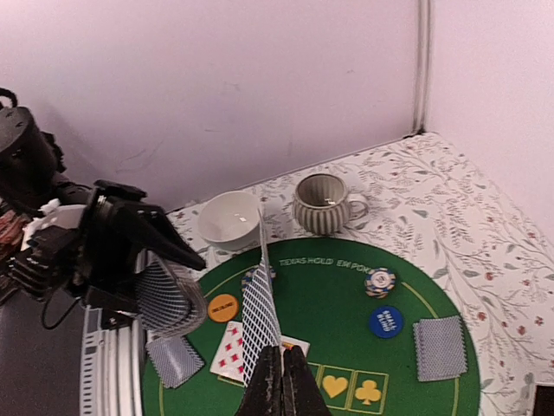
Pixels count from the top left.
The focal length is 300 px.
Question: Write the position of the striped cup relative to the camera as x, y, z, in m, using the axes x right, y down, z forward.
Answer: (0.083, -0.034, 0.515)

